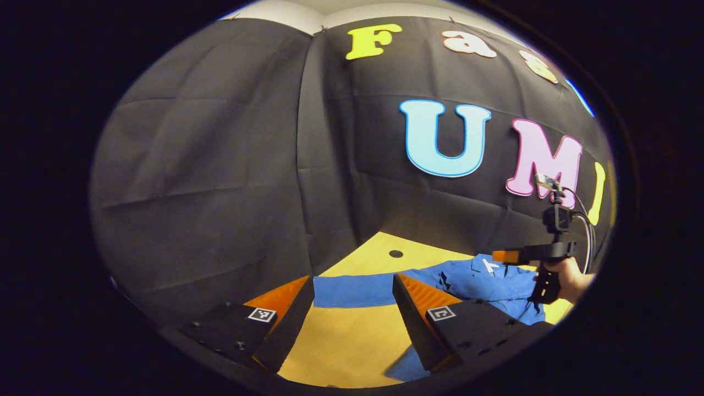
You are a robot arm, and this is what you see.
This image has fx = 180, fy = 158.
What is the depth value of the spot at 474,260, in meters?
0.495 meters from the camera.
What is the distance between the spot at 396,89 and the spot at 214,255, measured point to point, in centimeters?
Roughly 102.0 centimeters in a straight line.
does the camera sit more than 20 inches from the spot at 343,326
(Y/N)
N
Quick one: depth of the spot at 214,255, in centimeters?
About 50.8 centimeters from the camera.
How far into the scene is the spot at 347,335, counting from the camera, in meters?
Maybe 0.274 meters.
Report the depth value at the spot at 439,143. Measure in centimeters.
About 52.8 centimeters from the camera.
